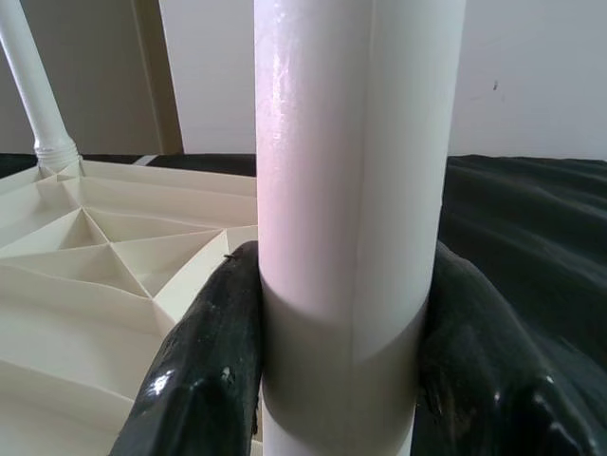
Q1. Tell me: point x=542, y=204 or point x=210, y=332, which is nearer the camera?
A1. Point x=210, y=332

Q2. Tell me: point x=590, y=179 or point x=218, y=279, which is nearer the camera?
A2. Point x=218, y=279

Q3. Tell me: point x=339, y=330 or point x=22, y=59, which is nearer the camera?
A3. Point x=339, y=330

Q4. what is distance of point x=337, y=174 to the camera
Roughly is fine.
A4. 0.06 metres

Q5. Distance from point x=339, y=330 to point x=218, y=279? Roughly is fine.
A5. 0.02 metres

